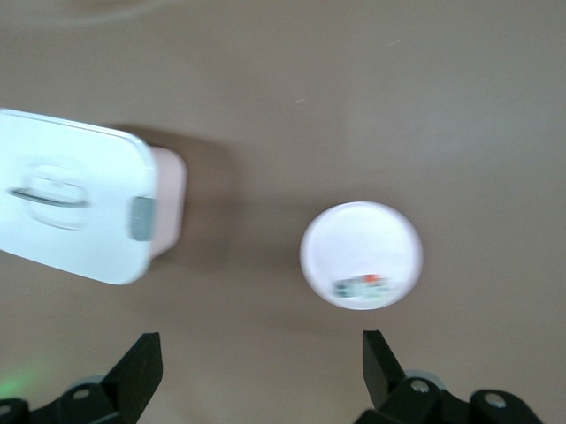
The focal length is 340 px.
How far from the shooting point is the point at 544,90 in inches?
19.03

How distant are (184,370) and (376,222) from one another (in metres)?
0.495

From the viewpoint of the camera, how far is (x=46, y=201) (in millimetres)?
533

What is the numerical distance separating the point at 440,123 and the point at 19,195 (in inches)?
26.73

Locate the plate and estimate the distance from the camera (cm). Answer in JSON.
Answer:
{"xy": [358, 232], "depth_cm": 57.0}

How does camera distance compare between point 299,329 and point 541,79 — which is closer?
point 541,79

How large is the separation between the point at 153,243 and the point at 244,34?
1.244ft

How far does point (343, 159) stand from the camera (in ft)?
1.856

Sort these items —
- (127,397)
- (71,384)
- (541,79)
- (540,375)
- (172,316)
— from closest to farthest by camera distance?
(127,397) < (541,79) < (540,375) < (172,316) < (71,384)

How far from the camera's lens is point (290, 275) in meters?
0.616

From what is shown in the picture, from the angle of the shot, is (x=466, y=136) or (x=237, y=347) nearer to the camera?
(x=466, y=136)

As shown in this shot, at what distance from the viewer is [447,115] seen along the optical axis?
51.8cm

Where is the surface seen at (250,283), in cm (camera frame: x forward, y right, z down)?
(63.8, -6.4, 13.0)

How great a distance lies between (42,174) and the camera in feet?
1.750

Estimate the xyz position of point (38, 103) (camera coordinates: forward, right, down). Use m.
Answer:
(0.700, -0.510, -0.227)

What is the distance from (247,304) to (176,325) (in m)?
0.165

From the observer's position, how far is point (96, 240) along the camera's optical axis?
52.6 cm

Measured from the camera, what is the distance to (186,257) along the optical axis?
0.663m
